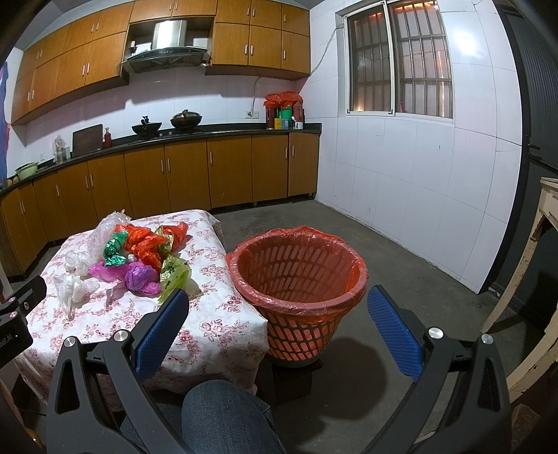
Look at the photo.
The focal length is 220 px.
orange basket position in the image ... (300,276)
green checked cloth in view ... No.
range to point (239,162) ... 1904 millimetres.
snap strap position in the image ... Can't see any snap strap.
nearest pick (point (417,66), point (300,58)) ... Point (417,66).
